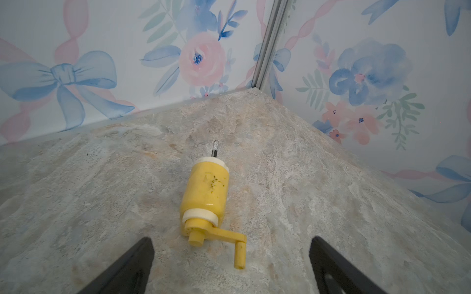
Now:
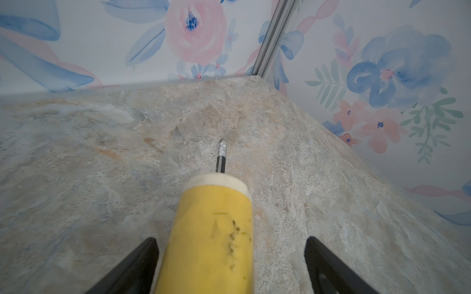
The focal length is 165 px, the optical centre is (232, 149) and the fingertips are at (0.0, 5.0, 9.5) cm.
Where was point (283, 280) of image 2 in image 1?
[259, 227]
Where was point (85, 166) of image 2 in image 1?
[137, 162]
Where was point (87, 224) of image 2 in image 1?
[143, 193]
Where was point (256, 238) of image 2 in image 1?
[242, 203]
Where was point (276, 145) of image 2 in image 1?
[265, 143]
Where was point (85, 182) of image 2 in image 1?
[138, 171]
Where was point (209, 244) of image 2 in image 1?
[202, 183]
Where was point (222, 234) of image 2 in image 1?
[208, 180]
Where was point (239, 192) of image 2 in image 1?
[219, 165]
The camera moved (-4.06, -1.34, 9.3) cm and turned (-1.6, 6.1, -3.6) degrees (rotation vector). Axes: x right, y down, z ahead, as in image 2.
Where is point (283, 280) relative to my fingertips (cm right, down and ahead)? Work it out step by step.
In image 1: (259, 227)
Lens distortion: small
With the camera's turn undone = (259, 227) rotated by (1.6, -6.1, 3.6) degrees = (236, 222)
Shift in y = 222 − 280 = -58 px
Pixels from centre = 222 − 149 = 73 px
Depth = (focal length × move down − pixels from centre × move ahead) ÷ shift = (165 × (-1.34) − 73 × 9.3) ÷ (-58) = (-221.1 − 678.9) ÷ (-58) = -900 ÷ (-58) = 15.5 cm
Right of the camera ≈ 4.8 cm
Down from the camera ≈ 11.5 cm
Offset = (right, down, depth) − fingertips = (4.8, 11.5, 15.5) − (0.0, 5.0, 9.5) = (4.8, 6.5, 6.0) cm
If I closed now, would that point be between the fingertips? no
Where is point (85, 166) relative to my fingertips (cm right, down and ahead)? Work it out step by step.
In image 1: (137, 162)
Lens distortion: small
With the camera's turn undone = (137, 162) rotated by (1.6, -6.1, 3.6) degrees = (112, 151)
Shift in x = 112 − 85 = 27 px
Pixels from centre = 112 − 232 = -120 px
Depth = (focal length × move right − pixels from centre × move ahead) ÷ shift = (165 × (-4.06) − (-120) × 9.3) ÷ 27 = (-669.9 − (-1116)) ÷ 27 = 446.1 ÷ 27 = 16.5 cm
Right of the camera = (x − centre x) × depth ÷ focal length = (85 − 232) × 16.5 ÷ 165 = -14.7 cm
Down from the camera = (y − centre y) × depth ÷ focal length = (166 − 149) × 16.5 ÷ 165 = 1.7 cm
Offset = (right, down, depth) − fingertips = (-14.7, 1.7, 16.5) − (0.0, 5.0, 9.5) = (-14.7, -3.3, 7.0) cm
If I closed now, would that point be between the fingertips? no
